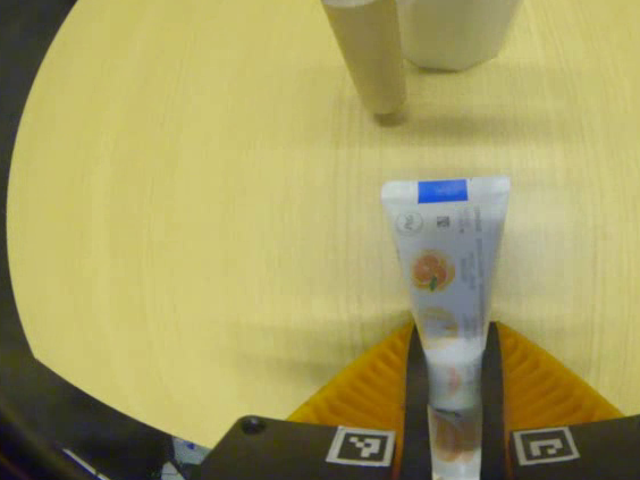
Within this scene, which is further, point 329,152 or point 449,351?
point 329,152

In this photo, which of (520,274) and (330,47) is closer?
(520,274)

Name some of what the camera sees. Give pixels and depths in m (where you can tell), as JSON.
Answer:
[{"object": "wooden handle", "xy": [368, 41], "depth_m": 0.101}, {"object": "light wooden tabletop", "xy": [205, 200], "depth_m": 0.221}, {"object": "white toothpaste tube", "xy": [444, 255]}]

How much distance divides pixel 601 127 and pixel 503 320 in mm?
135

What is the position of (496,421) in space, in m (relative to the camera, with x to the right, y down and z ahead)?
(0.041, 0.060, 0.080)

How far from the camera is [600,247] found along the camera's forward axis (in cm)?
14.6

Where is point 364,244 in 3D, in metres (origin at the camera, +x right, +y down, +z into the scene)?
(0.023, 0.003, 0.187)

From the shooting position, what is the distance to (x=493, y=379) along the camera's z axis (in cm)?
10.2

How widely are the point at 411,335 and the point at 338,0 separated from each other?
14.3cm

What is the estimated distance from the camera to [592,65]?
0.141m

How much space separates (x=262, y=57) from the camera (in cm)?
21.0

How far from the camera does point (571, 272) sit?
15.2cm

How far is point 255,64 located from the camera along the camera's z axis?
21.1cm

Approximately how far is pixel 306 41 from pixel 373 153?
0.100 m

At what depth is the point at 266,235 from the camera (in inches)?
8.14

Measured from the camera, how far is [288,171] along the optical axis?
0.202 meters

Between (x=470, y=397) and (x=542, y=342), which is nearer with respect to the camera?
(x=470, y=397)

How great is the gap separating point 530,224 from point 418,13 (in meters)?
0.131
